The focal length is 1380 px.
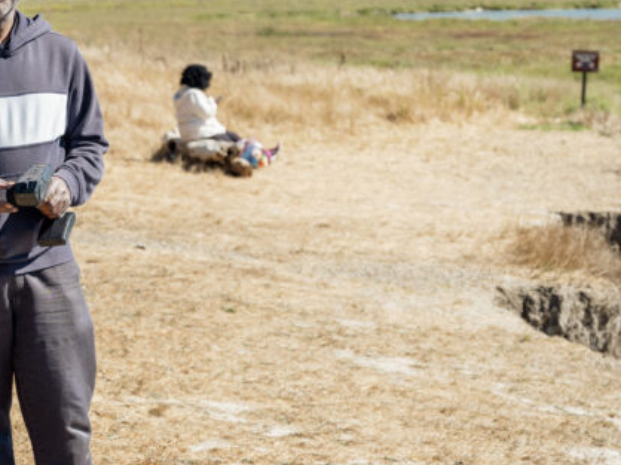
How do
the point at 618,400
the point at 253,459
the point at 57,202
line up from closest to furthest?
the point at 57,202
the point at 253,459
the point at 618,400

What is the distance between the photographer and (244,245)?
1288 cm

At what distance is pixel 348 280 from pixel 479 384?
3038 mm

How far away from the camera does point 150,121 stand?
64.8 ft

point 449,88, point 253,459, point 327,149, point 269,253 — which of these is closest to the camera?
point 253,459

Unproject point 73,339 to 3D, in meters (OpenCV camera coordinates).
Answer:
(-0.79, 0.36, 4.57)

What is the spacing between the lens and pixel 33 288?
4.47 meters

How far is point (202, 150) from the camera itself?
16.5 meters

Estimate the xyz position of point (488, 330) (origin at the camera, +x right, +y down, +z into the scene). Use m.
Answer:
(1.29, 0.71, 10.11)

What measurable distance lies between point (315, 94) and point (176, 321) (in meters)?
14.0

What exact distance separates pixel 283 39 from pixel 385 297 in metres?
50.4

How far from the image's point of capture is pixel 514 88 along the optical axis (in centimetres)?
2801

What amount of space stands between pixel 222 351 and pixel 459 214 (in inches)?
268

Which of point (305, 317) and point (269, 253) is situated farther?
point (269, 253)

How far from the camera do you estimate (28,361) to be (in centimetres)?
452

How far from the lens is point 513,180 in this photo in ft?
59.0

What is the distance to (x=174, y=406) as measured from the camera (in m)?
7.53

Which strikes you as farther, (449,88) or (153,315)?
(449,88)

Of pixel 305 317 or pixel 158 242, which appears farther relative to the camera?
pixel 158 242

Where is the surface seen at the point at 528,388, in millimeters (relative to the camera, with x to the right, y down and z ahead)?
(1349, 969, 8652)

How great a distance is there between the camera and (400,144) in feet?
67.1

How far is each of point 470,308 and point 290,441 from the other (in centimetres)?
396

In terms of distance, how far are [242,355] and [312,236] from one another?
4938mm
